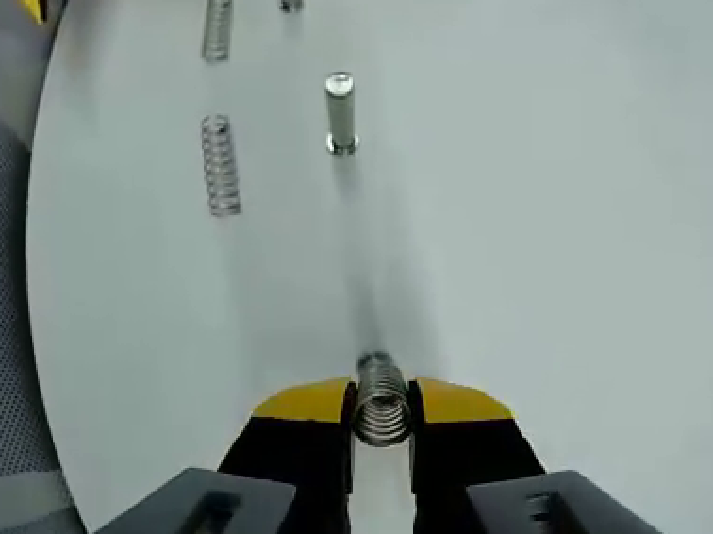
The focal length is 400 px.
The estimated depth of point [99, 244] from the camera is 18.9 cm.
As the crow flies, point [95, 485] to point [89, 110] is 23.1 cm.
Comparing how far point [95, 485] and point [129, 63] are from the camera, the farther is point [129, 63].
